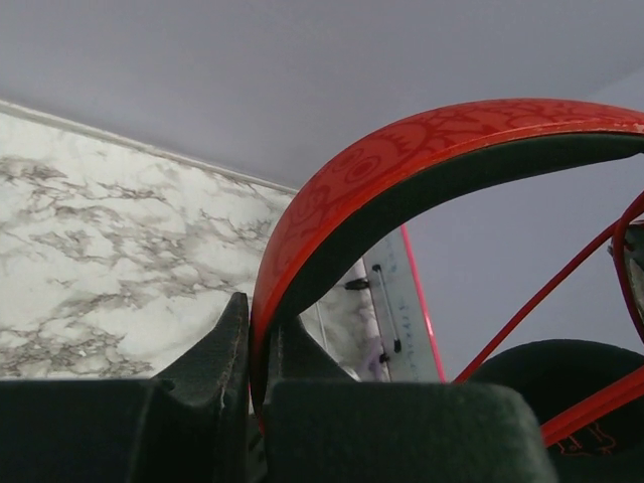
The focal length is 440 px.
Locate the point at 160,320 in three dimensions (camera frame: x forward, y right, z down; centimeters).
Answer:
(57.5, -22.0, 10.8)

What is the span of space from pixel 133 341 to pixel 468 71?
607 millimetres

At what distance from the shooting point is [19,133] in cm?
52.7

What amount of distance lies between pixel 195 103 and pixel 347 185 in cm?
57.2

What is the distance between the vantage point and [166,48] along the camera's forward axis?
515 millimetres

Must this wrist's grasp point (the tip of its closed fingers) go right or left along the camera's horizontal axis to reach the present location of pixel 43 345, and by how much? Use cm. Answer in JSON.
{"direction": "left", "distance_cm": 29.4}

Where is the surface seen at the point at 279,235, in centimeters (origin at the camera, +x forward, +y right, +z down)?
(11.4, -1.1, -0.1)

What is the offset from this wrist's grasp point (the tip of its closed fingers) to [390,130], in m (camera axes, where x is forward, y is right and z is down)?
(-0.040, 0.036, -0.048)

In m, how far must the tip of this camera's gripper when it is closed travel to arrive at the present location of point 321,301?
0.683

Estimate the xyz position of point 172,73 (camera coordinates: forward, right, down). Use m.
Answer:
(0.553, -0.195, -0.218)

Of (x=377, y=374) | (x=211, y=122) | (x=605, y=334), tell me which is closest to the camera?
(x=211, y=122)

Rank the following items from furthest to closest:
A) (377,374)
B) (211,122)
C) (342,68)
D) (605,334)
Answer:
1. (377,374)
2. (605,334)
3. (211,122)
4. (342,68)

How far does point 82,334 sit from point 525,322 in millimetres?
733

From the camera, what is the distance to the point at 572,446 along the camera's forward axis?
0.529 ft

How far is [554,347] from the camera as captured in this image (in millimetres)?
191

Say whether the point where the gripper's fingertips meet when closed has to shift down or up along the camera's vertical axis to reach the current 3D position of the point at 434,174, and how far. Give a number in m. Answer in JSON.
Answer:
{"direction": "up", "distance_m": 0.035}

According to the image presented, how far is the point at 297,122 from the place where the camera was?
0.700m

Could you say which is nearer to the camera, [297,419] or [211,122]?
[297,419]

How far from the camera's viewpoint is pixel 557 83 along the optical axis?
2.407 ft

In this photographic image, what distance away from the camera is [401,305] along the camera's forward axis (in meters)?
0.688

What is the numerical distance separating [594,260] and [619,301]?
0.075 metres

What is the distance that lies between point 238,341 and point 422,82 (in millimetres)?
647

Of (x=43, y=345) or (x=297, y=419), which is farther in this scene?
(x=43, y=345)

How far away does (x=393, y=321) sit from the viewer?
758 millimetres

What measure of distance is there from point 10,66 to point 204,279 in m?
0.369

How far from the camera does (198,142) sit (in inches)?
27.34

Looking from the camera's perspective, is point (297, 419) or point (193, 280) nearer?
point (297, 419)
